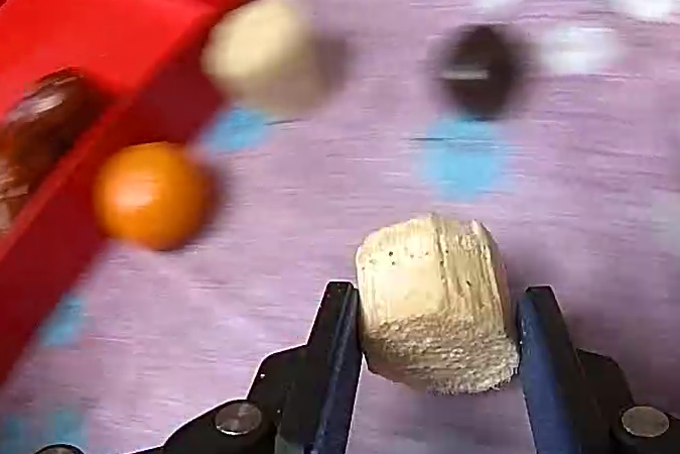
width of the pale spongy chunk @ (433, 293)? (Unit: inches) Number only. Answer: 1.1
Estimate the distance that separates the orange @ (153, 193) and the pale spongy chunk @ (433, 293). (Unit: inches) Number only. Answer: 4.1
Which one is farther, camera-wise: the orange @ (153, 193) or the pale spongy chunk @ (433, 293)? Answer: orange
